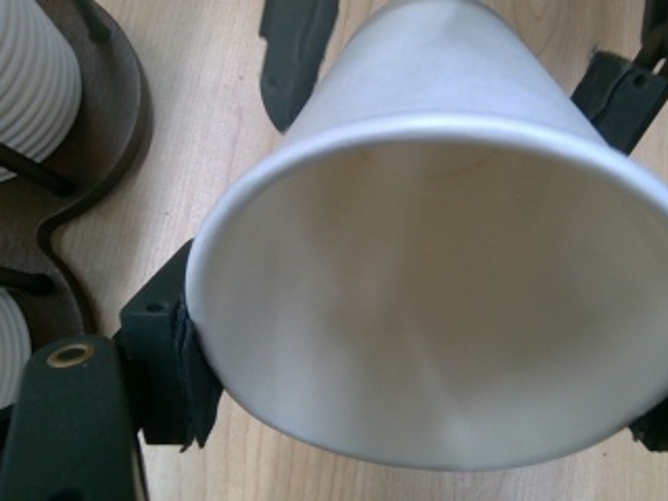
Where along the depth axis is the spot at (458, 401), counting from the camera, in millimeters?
87 mm

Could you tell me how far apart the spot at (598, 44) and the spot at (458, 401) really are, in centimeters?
21.5 cm

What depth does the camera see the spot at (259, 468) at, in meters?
0.174 m

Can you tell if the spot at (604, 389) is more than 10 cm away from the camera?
no

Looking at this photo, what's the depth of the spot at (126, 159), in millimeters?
185 mm

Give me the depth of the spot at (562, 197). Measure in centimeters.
8.5 cm

